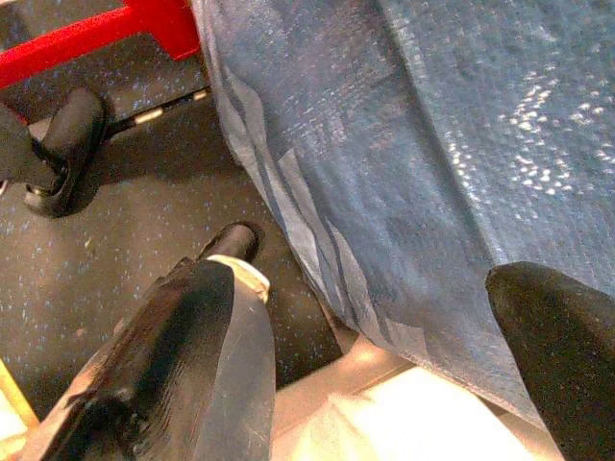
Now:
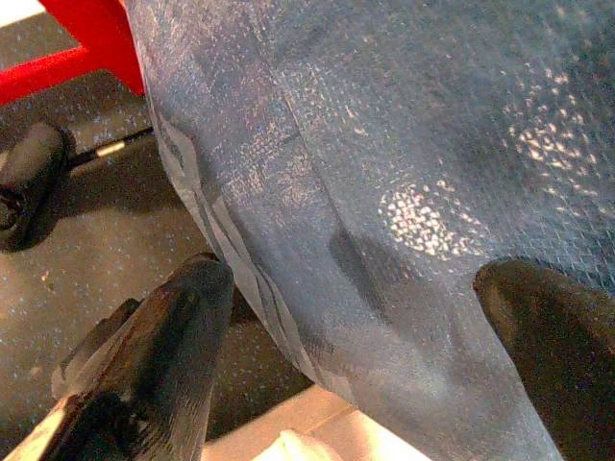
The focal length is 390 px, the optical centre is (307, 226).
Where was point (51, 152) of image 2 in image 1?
[91, 118]
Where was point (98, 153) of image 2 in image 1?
[137, 120]
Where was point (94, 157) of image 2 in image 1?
[133, 124]
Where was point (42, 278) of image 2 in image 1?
[85, 243]
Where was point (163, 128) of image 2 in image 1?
[228, 82]
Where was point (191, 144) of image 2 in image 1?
[257, 97]
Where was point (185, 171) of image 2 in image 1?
[248, 127]
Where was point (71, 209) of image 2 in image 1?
[112, 176]
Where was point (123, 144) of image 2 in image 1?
[161, 111]
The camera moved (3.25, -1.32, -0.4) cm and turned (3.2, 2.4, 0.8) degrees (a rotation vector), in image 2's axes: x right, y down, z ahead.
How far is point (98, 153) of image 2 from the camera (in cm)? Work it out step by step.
Match in image 1: (137, 120)
Lens distortion: small
Without the rotation = (137, 120) rotated by (-3.2, -2.4, -0.8) degrees = (118, 144)
Disparity in x = 118 - 98 = 20 px
Pixels from centre = 118 - 307 = -189 px
Depth = (focal length * move right - pixels from centre * move ahead) / disparity = (390 * 3.25 - (-189) * (-0.4)) / 20 = (1267.5 - 75.6) / 20 = 1191.9 / 20 = 59.6 cm
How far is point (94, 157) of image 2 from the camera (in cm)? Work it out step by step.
Match in image 1: (133, 124)
Lens distortion: small
Without the rotation = (133, 124) rotated by (-3.2, -2.4, -0.8) degrees = (114, 148)
Disparity in x = 114 - 94 = 20 px
Pixels from centre = 114 - 307 = -193 px
Depth = (focal length * move right - pixels from centre * move ahead) / disparity = (390 * 3.25 - (-193) * (-0.4)) / 20 = (1267.5 - 77.2) / 20 = 1190.3 / 20 = 59.5 cm
